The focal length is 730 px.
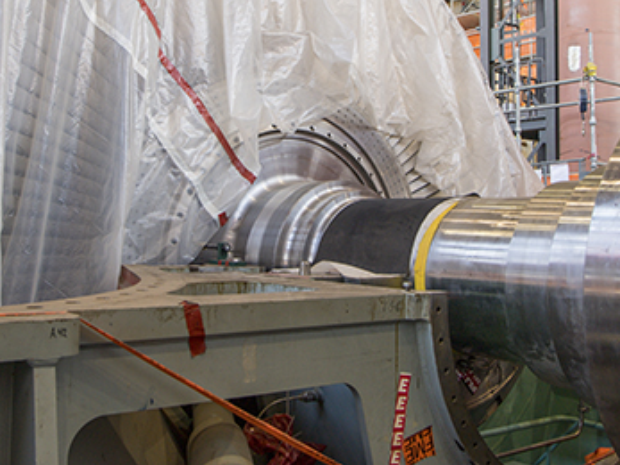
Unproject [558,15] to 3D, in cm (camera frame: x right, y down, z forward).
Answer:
(205, -179, 599)

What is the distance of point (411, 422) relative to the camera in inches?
53.6

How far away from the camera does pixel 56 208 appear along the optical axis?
2.14m

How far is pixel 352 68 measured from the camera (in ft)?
8.46

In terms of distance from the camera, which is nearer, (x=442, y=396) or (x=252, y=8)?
(x=442, y=396)

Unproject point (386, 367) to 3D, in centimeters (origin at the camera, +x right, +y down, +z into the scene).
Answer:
(14, 25, 134)

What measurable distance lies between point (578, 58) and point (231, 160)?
399cm

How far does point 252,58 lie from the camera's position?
232 cm

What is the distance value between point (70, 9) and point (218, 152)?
59 centimetres

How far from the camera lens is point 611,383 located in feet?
3.40

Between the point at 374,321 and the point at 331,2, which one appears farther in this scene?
the point at 331,2

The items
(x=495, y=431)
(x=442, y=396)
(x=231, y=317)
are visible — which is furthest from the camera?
(x=495, y=431)

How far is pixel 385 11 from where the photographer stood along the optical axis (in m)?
2.77

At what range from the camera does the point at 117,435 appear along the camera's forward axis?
4.58ft

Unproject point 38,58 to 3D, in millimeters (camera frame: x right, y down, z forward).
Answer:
(-772, -496, 2078)

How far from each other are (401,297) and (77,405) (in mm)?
607

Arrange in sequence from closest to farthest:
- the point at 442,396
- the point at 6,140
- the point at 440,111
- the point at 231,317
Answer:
1. the point at 231,317
2. the point at 442,396
3. the point at 6,140
4. the point at 440,111

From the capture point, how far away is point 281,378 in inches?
48.0

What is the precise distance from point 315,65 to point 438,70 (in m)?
0.63

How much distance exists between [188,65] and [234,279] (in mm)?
934

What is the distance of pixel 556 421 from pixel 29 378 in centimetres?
215

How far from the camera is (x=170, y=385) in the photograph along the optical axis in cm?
111

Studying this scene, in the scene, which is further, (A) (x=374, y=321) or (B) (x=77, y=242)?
(B) (x=77, y=242)
